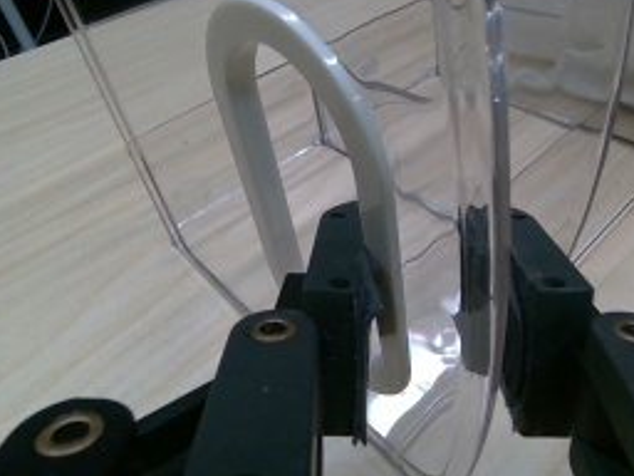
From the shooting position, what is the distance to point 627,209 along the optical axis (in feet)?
0.604

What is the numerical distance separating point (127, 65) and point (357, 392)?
29.8cm

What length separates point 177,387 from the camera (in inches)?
6.49

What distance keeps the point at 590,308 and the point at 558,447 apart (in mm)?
79

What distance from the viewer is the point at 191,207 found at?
22.4 cm

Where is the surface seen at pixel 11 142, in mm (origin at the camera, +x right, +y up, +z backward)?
(-149, 47, -280)

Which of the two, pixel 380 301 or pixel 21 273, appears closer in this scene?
pixel 380 301

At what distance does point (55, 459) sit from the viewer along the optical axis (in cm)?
5.7

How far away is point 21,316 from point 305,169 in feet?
0.381

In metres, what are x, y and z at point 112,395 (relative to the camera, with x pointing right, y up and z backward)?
(-0.059, -0.046, -0.167)

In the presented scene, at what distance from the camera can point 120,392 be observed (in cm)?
16.7

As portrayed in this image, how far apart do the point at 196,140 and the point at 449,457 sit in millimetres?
182

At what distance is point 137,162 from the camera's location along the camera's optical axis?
0.251 meters

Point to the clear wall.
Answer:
[471,60]

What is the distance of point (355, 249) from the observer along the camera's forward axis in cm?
8.9

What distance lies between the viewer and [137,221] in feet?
0.729

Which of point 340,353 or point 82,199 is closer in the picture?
point 340,353

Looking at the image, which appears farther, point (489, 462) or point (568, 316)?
point (489, 462)
